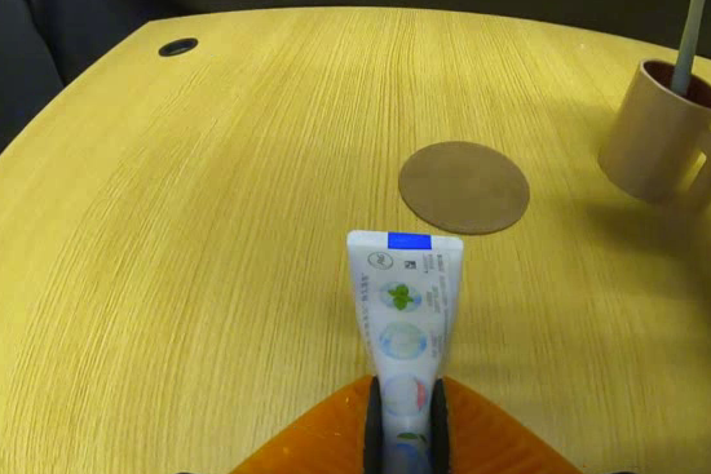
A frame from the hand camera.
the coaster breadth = 88 mm
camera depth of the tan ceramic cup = 229 mm
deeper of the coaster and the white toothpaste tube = The coaster
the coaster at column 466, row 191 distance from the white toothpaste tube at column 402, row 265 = 140 mm
